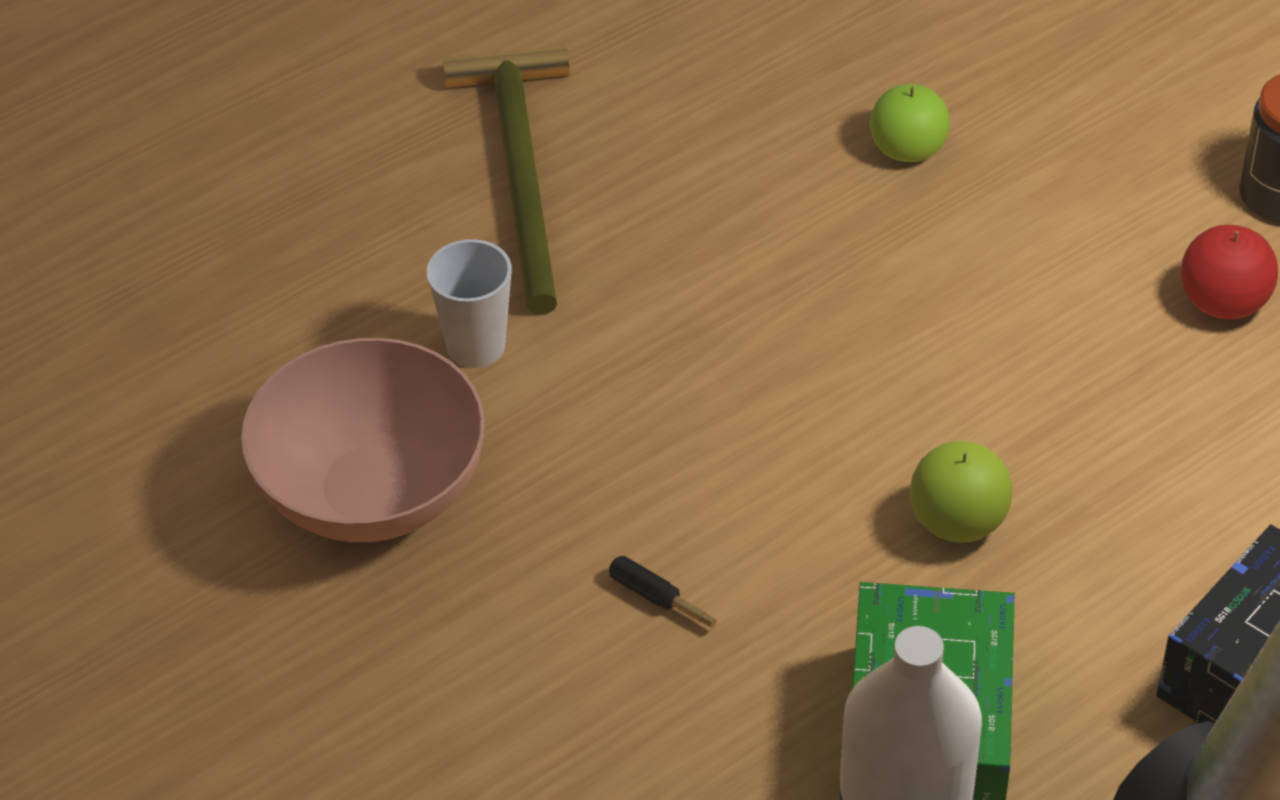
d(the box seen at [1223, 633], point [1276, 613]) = 0.04 meters
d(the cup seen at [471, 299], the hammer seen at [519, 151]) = 0.24 meters
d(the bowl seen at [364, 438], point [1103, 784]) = 0.64 meters
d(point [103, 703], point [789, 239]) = 0.70 meters
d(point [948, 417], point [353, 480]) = 0.48 meters
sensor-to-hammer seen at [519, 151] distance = 2.52 meters
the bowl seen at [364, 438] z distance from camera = 2.34 meters
